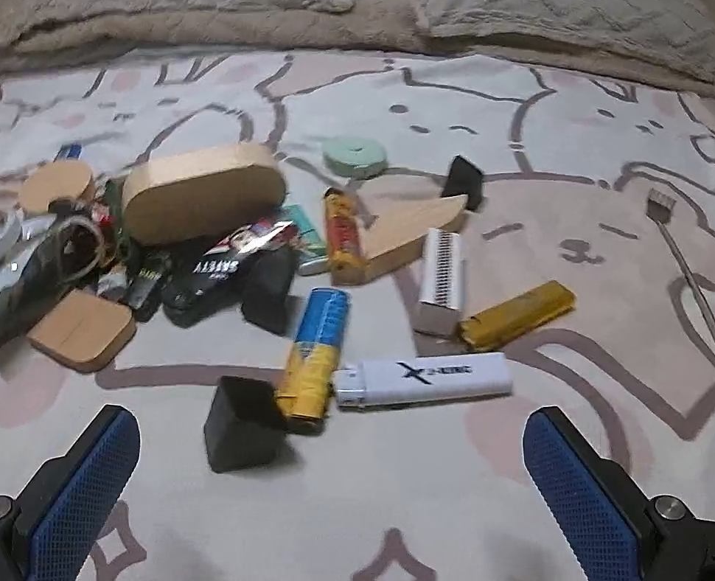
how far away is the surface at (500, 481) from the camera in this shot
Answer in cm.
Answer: 15.8 cm
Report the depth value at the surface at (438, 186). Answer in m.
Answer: 0.329 m
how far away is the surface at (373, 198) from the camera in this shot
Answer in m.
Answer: 0.308 m
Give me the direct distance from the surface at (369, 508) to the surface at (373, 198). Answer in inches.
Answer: 8.3 in
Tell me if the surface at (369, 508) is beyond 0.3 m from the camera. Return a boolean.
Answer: false
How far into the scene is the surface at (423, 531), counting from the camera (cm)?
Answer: 14.4 cm
